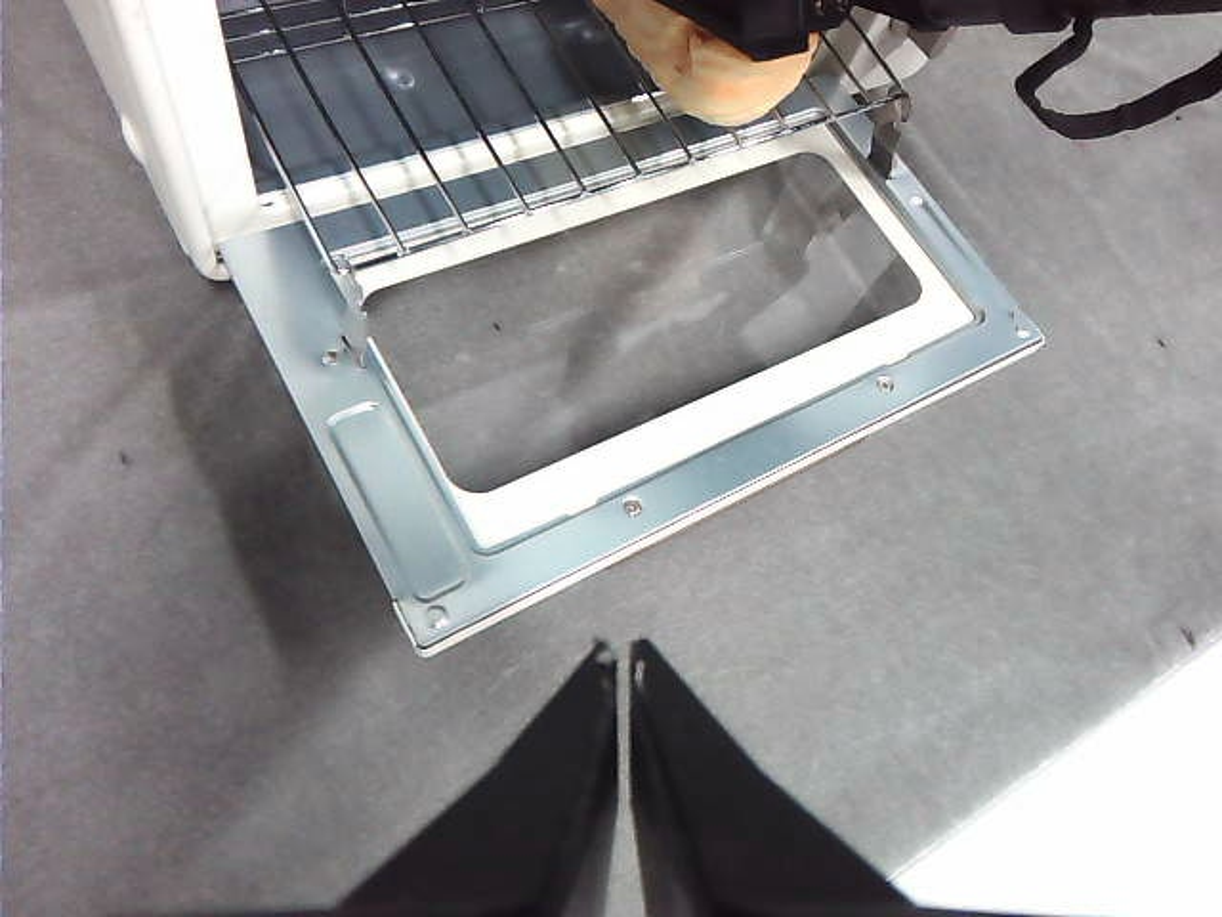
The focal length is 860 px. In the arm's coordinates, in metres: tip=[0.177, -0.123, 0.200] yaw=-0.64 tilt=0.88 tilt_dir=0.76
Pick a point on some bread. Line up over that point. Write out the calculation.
Bread: at (716, 81)
Where the gripper would land: (519, 804)
Error right in the image ≈ 0.049 m
Error up in the image ≈ 0.235 m
Image right, in the arm's axes = (cos(yaw), sin(yaw)) = (cos(-0.64), sin(-0.64)) = (0.802, -0.597)
Image up, in the arm's axes = (-sin(yaw), cos(yaw)) = (0.597, 0.802)
Move = error right × image right + error up × image up = 0.049 × (0.802, -0.597) + 0.235 × (0.597, 0.802) = (0.180, 0.159) m
Target = tip + move = (0.177, -0.123) + (0.180, 0.159) = (0.357, 0.036) m
Distance to move = √(0.180² + 0.159²) = 0.240 m
Lined up before moving (within 0.02 m)? 0.240 ≥ 0.02, so no
